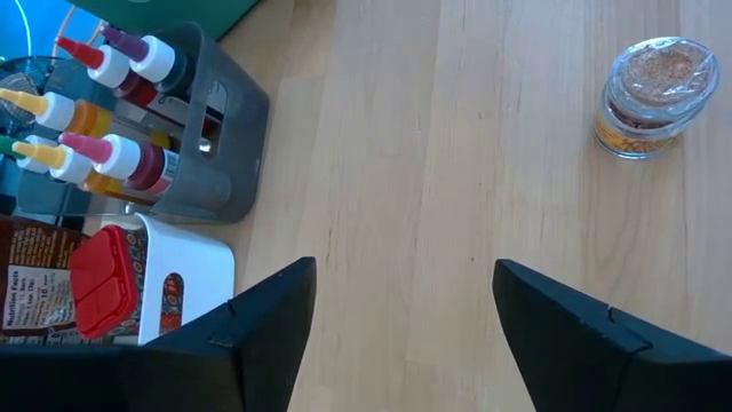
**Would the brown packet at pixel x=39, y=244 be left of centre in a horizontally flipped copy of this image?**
No.

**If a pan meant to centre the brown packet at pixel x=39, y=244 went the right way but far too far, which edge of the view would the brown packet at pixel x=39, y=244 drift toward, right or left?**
Right.

